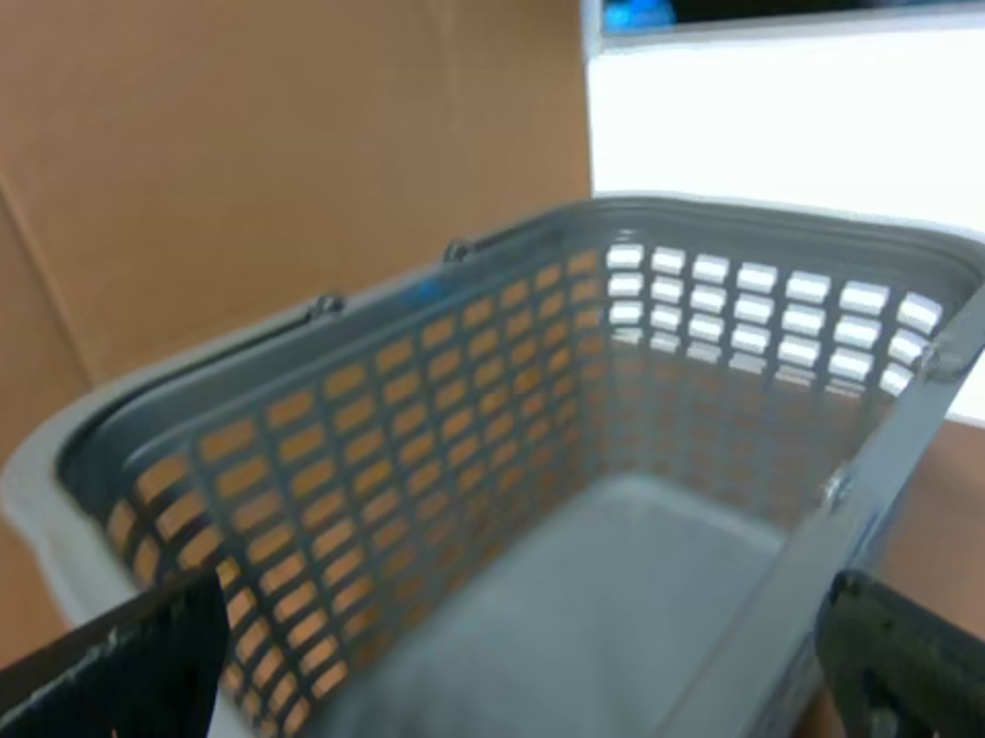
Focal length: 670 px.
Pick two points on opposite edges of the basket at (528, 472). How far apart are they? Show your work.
Physical size: about 32.6 cm
Edge pixels: (9, 464), (912, 468)
Size in the image = sqrt((912 - 9)^2 + (468 - 464)^2) = 903 px
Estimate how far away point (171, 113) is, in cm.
44.5
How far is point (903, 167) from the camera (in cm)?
61.9
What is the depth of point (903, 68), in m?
0.59
